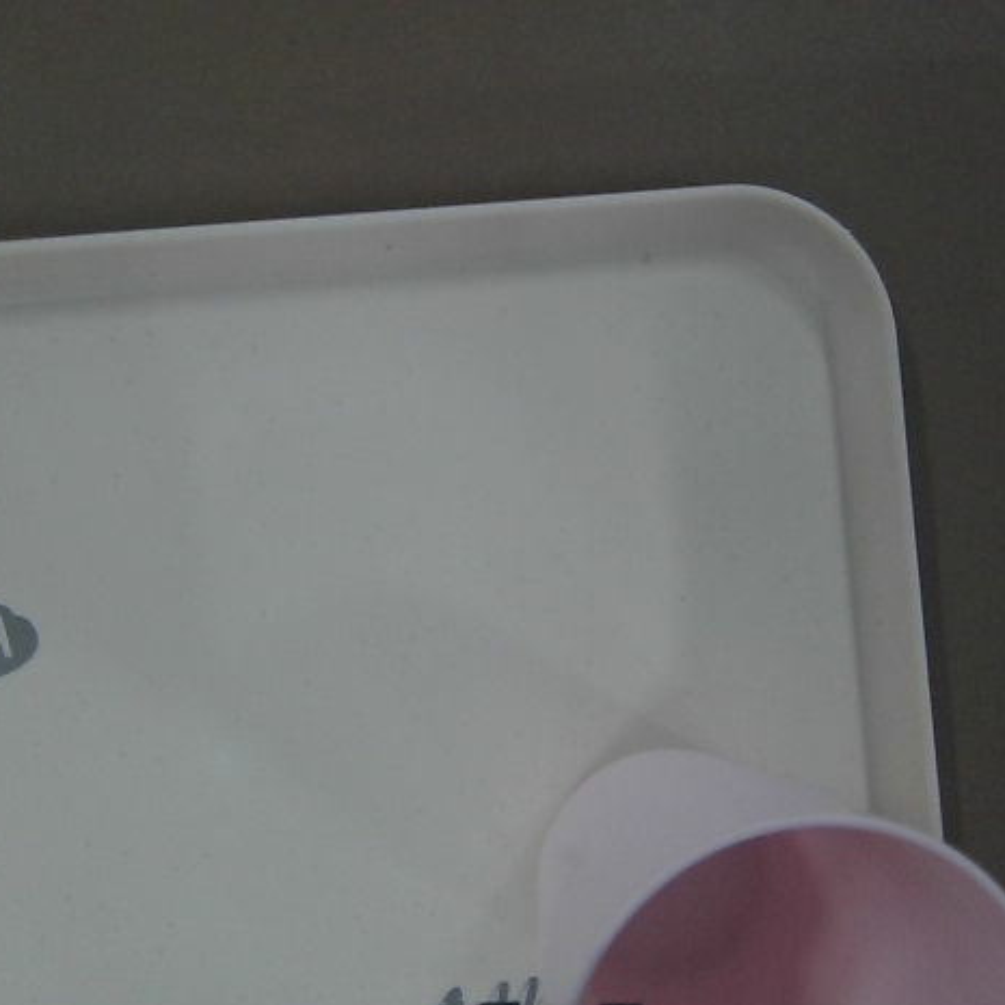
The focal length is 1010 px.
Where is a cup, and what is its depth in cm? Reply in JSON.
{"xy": [714, 895], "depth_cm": 22.4}
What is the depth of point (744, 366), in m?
0.228
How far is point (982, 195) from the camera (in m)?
0.234
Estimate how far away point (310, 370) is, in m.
0.219
